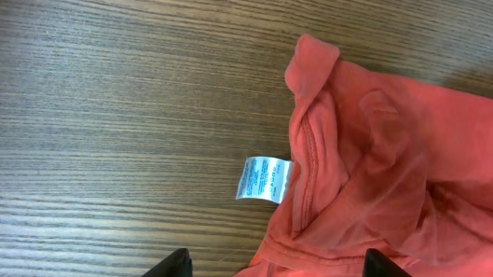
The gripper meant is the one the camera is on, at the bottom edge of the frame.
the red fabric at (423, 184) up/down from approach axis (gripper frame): 1.7 in down
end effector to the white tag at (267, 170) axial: 4.9 in
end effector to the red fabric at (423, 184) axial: 4.8 in
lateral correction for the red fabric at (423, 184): Right
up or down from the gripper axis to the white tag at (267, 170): Down
